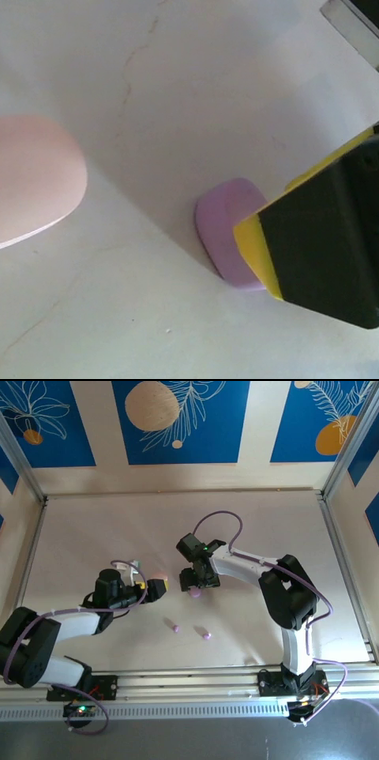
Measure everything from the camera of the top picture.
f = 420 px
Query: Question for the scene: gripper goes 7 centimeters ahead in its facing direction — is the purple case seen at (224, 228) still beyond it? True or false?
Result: True.
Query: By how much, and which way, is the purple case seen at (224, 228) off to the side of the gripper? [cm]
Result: 1.4 to the right
